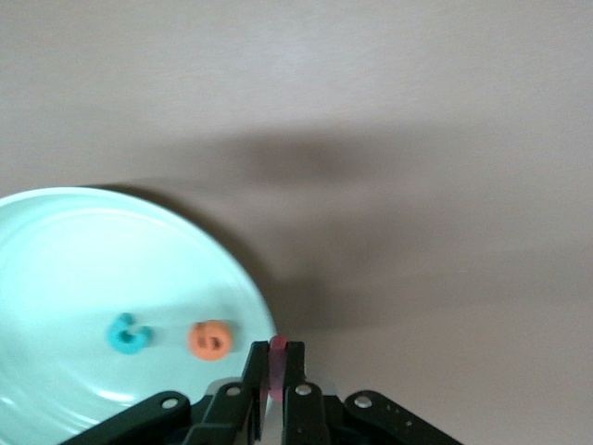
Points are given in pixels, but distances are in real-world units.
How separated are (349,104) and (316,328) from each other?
0.136 metres

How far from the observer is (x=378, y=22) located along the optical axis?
0.175m

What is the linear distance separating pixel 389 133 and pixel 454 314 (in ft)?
0.399

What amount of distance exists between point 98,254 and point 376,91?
17.9 cm

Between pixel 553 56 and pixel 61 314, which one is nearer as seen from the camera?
pixel 553 56

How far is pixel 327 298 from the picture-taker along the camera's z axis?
0.727ft

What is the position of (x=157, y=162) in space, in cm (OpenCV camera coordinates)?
(-7.7, -3.5, 19.5)

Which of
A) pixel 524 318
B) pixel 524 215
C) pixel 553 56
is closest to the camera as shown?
pixel 553 56

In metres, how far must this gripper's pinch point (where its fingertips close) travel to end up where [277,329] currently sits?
0.064

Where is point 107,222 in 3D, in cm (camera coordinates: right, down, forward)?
(-10.6, -0.2, 19.7)

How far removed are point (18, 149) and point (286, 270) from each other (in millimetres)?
161

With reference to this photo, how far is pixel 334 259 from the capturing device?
21.3 cm

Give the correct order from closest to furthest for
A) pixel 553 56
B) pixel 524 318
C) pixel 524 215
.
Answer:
pixel 553 56
pixel 524 215
pixel 524 318

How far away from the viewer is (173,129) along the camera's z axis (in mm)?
190

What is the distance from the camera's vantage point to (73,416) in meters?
0.236

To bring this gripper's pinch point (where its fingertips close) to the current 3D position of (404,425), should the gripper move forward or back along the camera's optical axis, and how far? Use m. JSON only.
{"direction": "back", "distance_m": 0.066}

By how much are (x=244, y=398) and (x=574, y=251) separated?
0.211 metres

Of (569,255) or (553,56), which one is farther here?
(569,255)

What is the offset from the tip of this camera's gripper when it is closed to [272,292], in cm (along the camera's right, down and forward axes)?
(-0.6, -2.2, 5.5)

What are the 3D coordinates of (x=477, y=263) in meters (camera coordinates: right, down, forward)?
(0.107, 0.022, 0.215)

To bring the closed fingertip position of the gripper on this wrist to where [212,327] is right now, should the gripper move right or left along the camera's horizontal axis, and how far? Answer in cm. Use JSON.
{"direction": "left", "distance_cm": 4.1}

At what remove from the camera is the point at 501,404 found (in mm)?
248

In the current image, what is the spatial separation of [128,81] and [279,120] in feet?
0.260

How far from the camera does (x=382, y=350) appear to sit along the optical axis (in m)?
0.233

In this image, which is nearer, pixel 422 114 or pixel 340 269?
pixel 422 114

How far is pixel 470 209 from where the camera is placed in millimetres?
205

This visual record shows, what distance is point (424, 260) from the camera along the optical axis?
0.704ft
